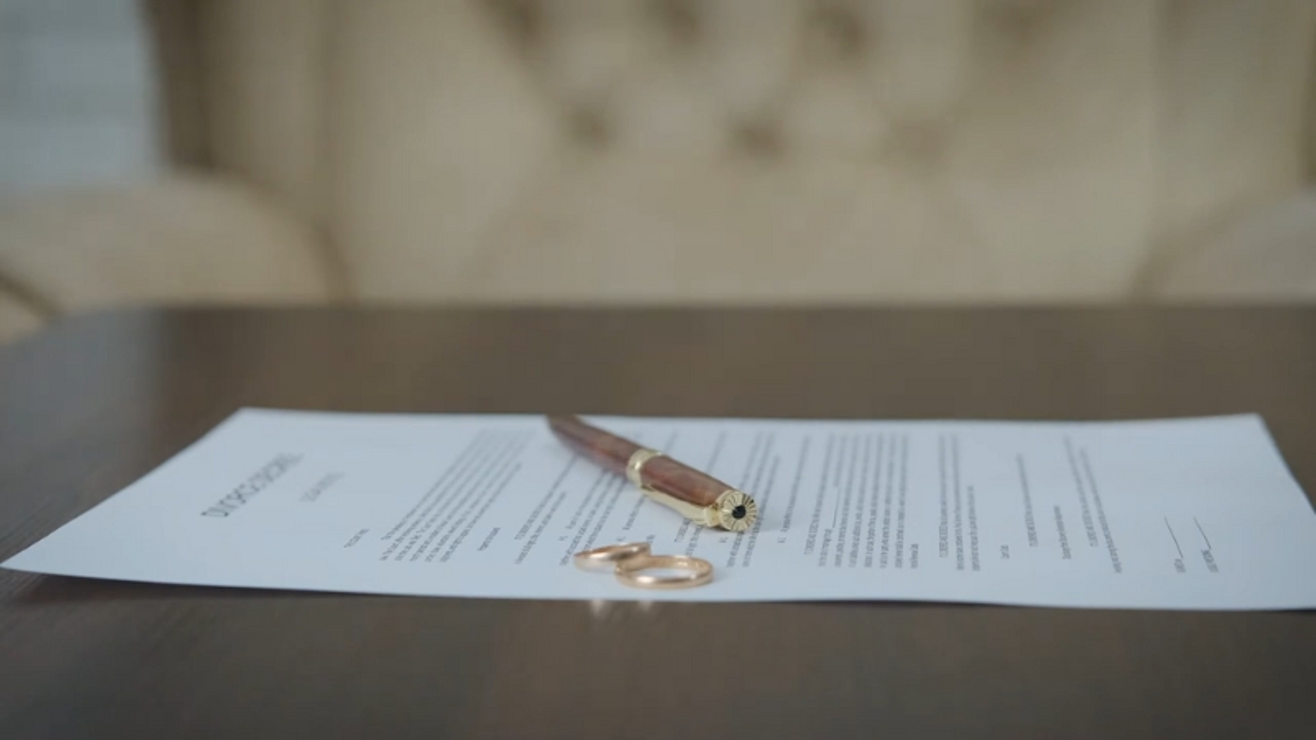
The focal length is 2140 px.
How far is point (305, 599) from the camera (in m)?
0.49
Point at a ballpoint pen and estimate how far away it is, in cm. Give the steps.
Location: (660, 476)
Edge pixels: (548, 420), (752, 522)
Span in the image = sqrt((752 - 548)**2 + (522 - 420)**2) = 228 px
True span ~ 5.8 cm
Depth = focal length * true span / span in the image = 2140 * 5.8 / 228 = 54.4 cm
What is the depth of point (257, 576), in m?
0.51
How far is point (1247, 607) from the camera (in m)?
0.48
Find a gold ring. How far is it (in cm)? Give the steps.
Location: (663, 563)
Edge pixels: (617, 571), (711, 573)
Span in the image = sqrt((711 - 617)**2 + (573 - 571)**2) = 94 px
True span ~ 2.2 cm
Depth = focal length * true span / span in the image = 2140 * 2.2 / 94 = 50.1 cm
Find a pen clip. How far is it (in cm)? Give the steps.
Location: (683, 507)
Edge pixels: (640, 487), (716, 522)
Span in the image = sqrt((716 - 640)**2 + (522 - 487)**2) = 84 px
True span ~ 2.1 cm
Depth = focal length * true span / span in the image = 2140 * 2.1 / 84 = 53.5 cm
